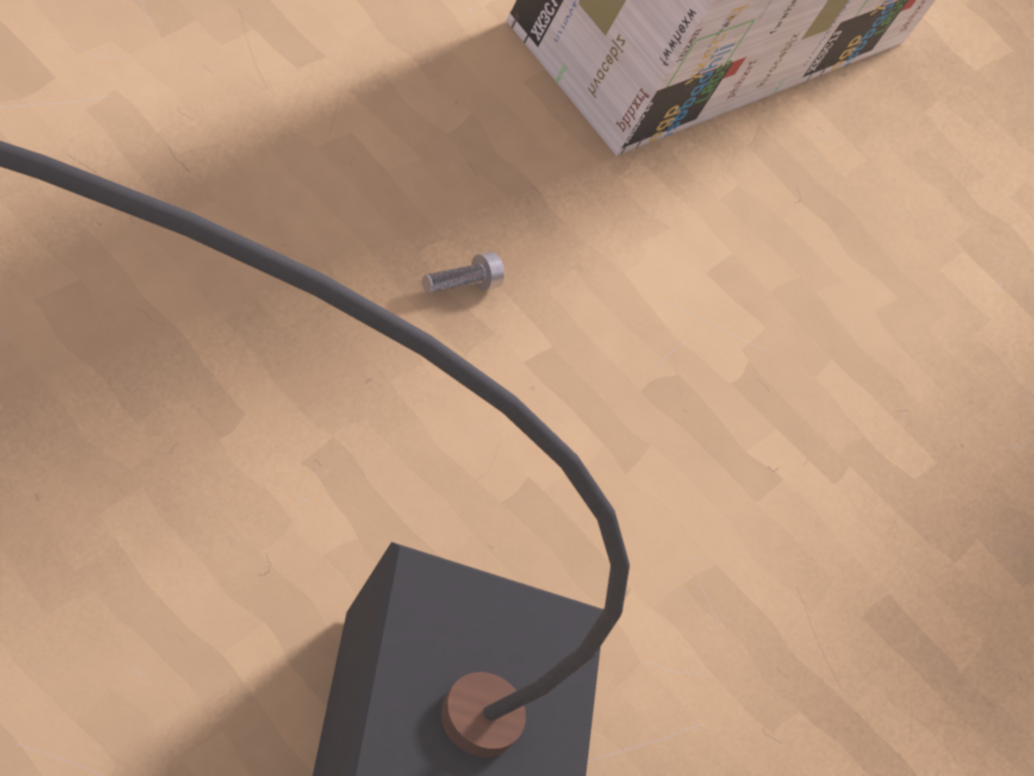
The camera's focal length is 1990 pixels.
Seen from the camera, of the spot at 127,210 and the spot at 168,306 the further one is the spot at 168,306.
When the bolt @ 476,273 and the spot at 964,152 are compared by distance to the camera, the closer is the bolt @ 476,273.
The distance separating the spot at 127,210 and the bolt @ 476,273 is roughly 30 cm.
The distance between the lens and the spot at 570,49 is 66 cm.
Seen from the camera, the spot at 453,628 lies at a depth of 49 cm.
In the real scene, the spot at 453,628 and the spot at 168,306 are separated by 14 cm, point to point.
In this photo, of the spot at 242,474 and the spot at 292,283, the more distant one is the spot at 242,474.
